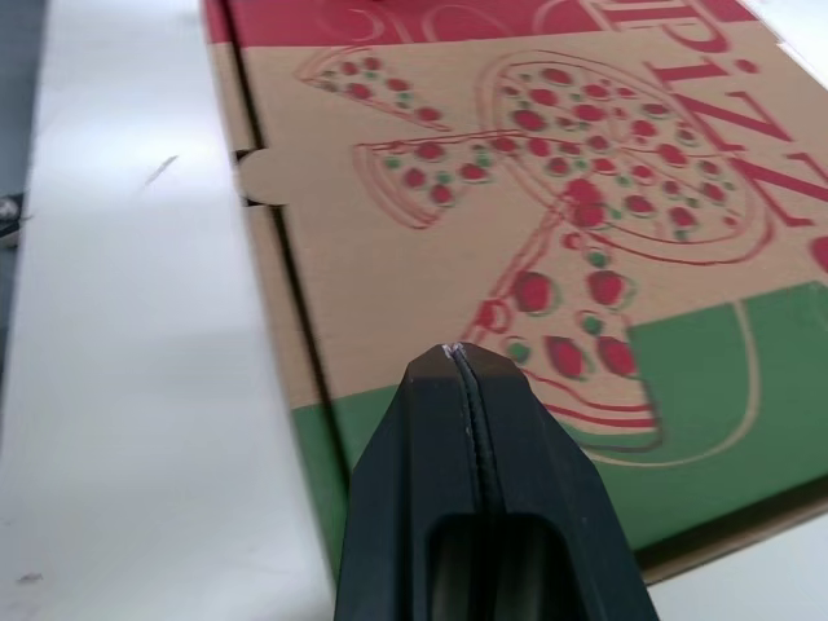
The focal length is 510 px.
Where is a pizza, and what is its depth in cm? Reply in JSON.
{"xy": [656, 193], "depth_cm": 14.8}
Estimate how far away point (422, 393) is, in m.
0.07
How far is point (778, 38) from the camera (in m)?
0.21
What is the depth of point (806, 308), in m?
0.13
